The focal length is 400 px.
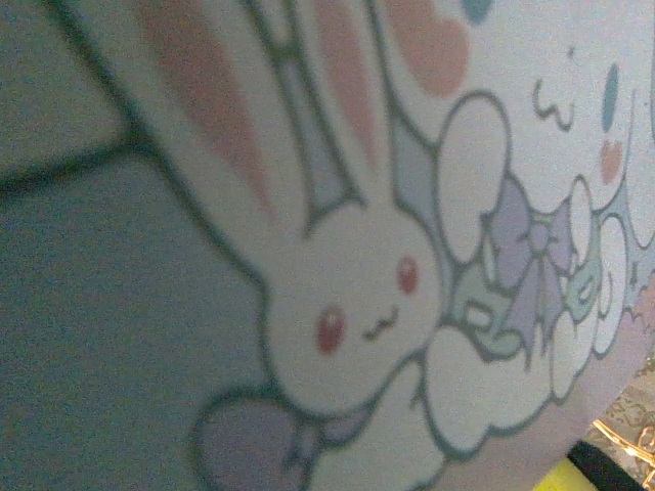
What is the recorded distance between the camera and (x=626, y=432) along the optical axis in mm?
513

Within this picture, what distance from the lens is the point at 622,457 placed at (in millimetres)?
498
